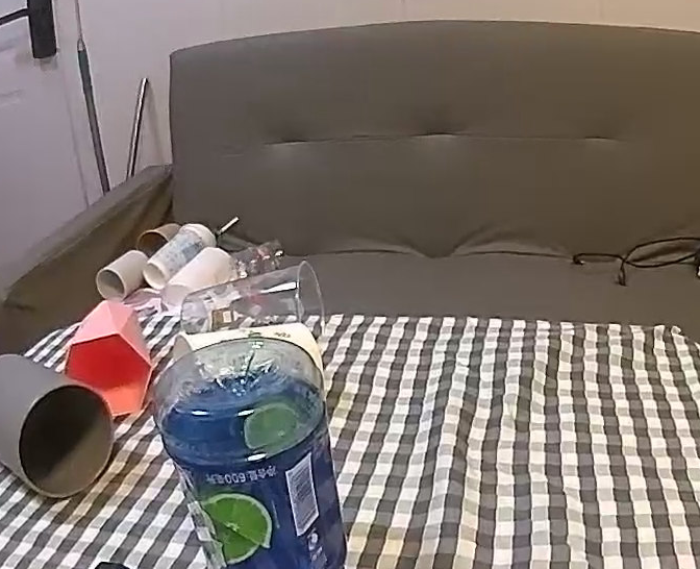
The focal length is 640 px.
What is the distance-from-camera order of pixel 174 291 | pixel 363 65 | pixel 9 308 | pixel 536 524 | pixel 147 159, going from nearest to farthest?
pixel 536 524 → pixel 9 308 → pixel 174 291 → pixel 363 65 → pixel 147 159

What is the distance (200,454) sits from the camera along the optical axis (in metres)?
0.24

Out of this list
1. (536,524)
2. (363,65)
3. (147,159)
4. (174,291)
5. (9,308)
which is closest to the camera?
(536,524)

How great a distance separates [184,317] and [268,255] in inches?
27.04

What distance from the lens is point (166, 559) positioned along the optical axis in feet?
1.00

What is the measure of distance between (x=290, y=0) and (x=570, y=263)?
809 mm

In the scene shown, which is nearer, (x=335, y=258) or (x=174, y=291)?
(x=174, y=291)

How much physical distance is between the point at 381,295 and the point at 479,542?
2.625 feet

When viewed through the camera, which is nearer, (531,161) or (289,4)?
(531,161)

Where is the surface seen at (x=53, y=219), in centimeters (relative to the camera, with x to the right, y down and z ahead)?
(-84.0, -20.8, 168.7)

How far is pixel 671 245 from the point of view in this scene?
1.11 m

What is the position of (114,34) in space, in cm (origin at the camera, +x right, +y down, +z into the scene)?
(-58.5, -62.8, 143.1)

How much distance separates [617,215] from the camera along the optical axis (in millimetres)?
1130

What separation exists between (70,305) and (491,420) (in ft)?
3.10

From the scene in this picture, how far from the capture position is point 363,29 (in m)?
1.22

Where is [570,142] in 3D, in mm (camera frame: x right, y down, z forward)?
(402, -276, 1134)

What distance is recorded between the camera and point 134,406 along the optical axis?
0.44 meters

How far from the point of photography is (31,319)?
1.01 meters

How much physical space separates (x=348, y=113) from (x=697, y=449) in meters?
1.03

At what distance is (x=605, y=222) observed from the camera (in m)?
1.14

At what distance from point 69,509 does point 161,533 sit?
7.2cm

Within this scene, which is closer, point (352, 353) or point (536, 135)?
point (352, 353)

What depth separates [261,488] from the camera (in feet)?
0.79
